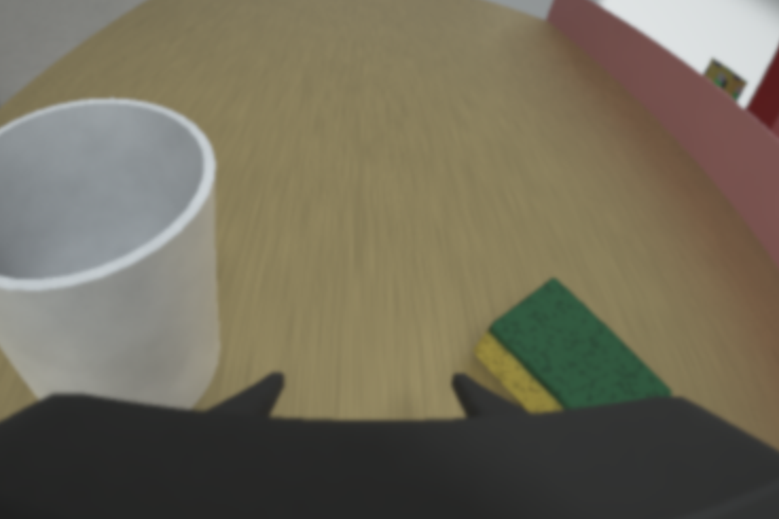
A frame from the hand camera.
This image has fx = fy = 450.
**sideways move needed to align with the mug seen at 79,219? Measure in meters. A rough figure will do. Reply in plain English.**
Measured sideways from the fingers, the position of the mug seen at 79,219 is 0.12 meters to the left.

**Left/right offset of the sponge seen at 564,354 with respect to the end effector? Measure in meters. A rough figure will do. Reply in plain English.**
The left/right displacement of the sponge seen at 564,354 relative to the tool tip is 0.09 meters to the right.

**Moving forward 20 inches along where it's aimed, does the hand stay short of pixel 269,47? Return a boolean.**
false

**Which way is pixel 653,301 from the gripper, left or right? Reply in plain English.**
Aligning the TCP with pixel 653,301 requires a shift to the right.

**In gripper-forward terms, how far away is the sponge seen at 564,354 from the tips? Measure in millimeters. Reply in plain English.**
Only counting the approach direction, the sponge seen at 564,354 is forward of the fingertip plane by 50 millimeters.

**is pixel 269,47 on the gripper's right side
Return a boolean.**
false

